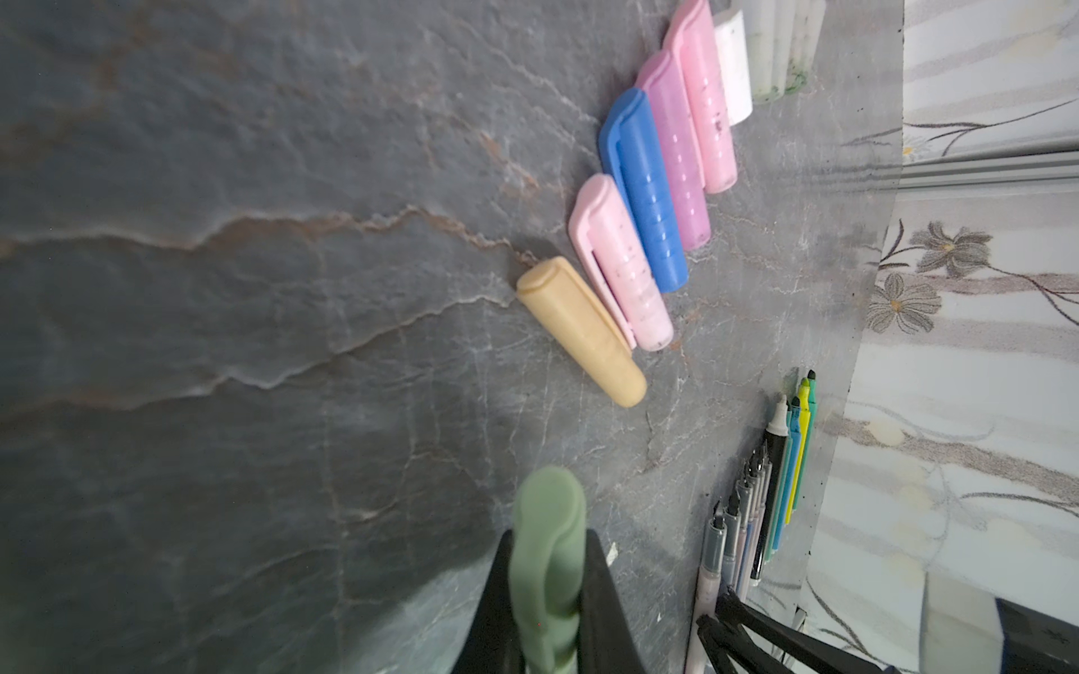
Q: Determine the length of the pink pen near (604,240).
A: 0.056 m
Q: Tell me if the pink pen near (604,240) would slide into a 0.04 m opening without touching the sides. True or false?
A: true
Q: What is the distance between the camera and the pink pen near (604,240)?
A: 0.102 m
